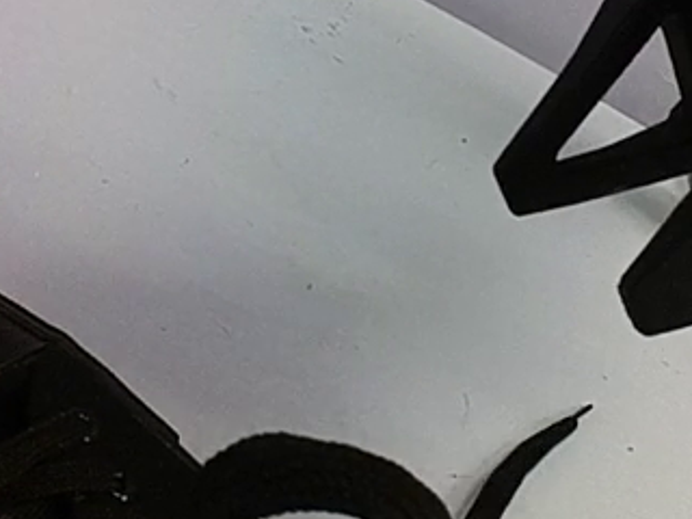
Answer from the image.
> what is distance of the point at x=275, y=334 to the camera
0.260 m
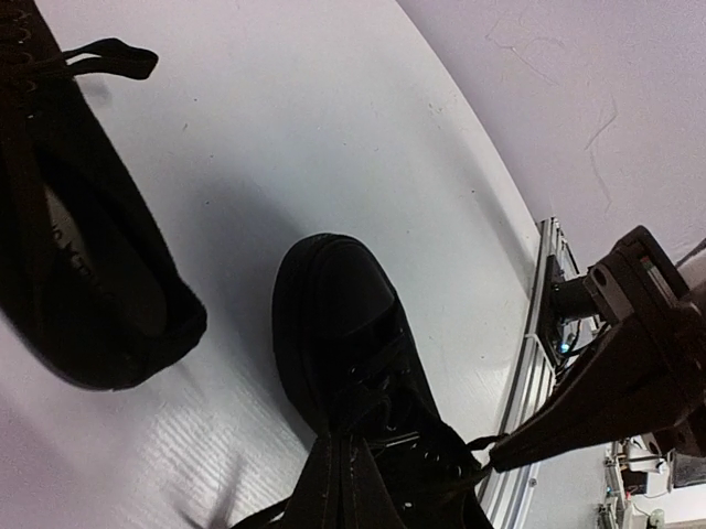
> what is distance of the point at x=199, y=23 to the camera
0.223 m
